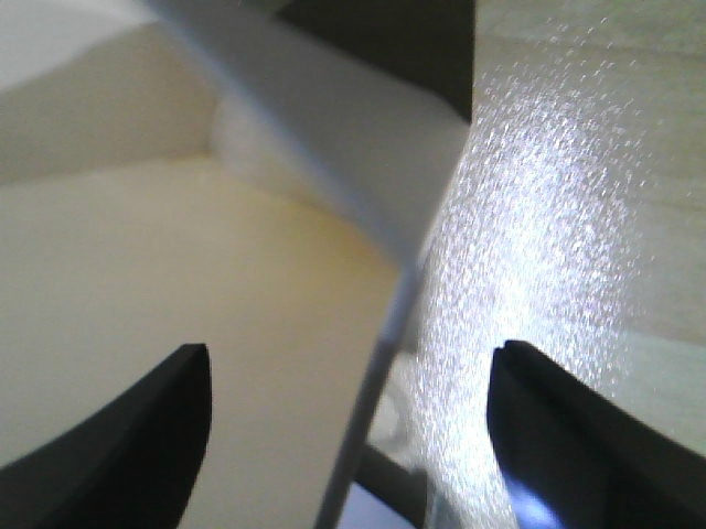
**camera to point column 209, row 453 longer than camera to point column 613, row 248?**
no

**So is point column 489, row 403 further from the camera than 6 cm, would you say?**
yes

**Please tell me the depth of point column 189, row 414 as seen from the camera.**
10.1 cm

**Tell me how far it is between point column 209, row 453 and point column 631, row 235.**
48.1 cm

**how far is point column 489, row 403 from point column 163, row 485 in real life**
6.9 cm

**What distance is point column 185, row 379 from the camera at?**
9.9 cm

**Is point column 631, row 235 more remote from the camera than point column 163, row 485?**
yes

